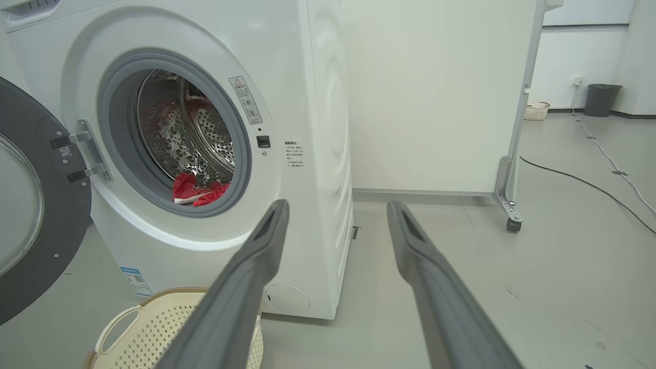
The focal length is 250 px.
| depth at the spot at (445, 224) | 98.3 centimeters |
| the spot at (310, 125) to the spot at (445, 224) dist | 78.5 centimeters |
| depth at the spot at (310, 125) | 40.5 centimeters |
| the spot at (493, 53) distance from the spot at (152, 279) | 120.9 centimeters |
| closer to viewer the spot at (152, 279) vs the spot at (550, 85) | the spot at (152, 279) |
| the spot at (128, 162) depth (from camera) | 54.4 centimeters |
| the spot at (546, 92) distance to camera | 224.8 centimeters |
